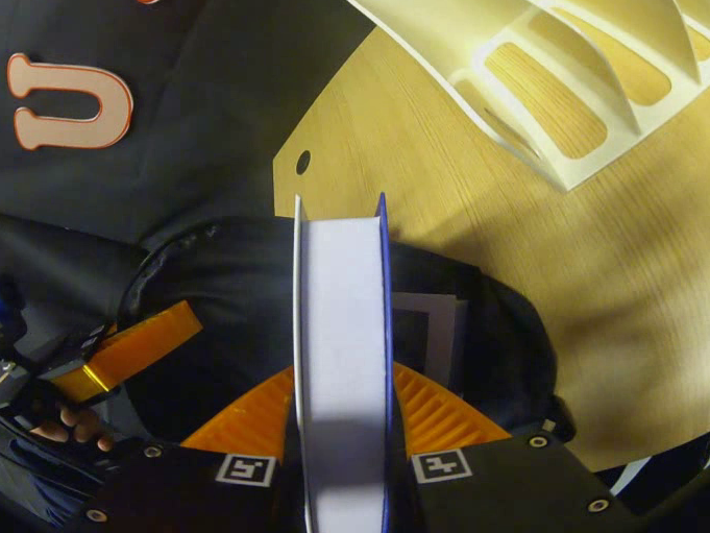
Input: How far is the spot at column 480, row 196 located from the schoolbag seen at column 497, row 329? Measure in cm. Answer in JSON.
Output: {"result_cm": 14.5}
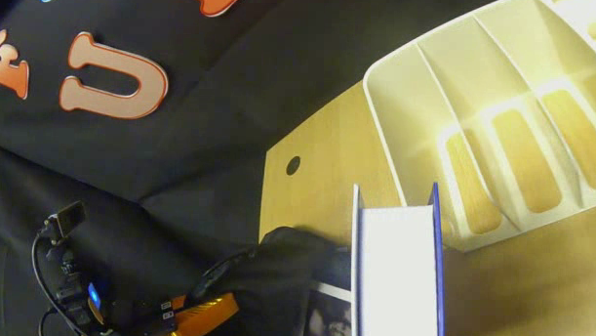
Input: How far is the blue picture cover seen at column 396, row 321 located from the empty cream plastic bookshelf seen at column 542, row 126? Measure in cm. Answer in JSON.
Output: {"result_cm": 38.5}
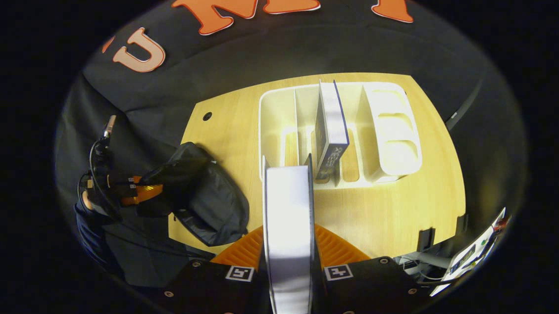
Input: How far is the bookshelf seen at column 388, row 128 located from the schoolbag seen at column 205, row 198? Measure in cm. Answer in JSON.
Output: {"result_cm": 55.8}
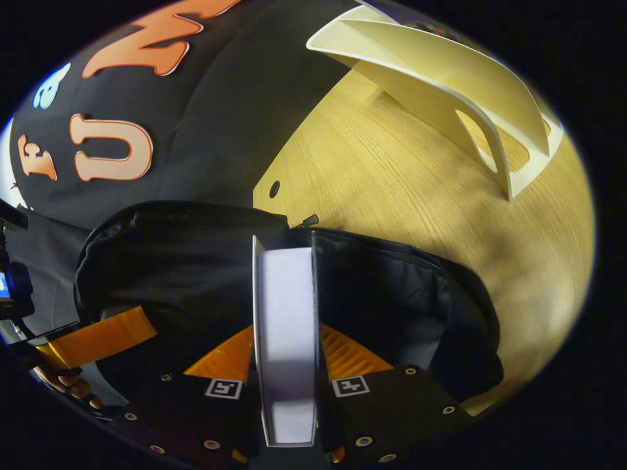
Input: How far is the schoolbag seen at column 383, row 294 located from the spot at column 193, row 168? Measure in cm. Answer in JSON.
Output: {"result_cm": 65.0}
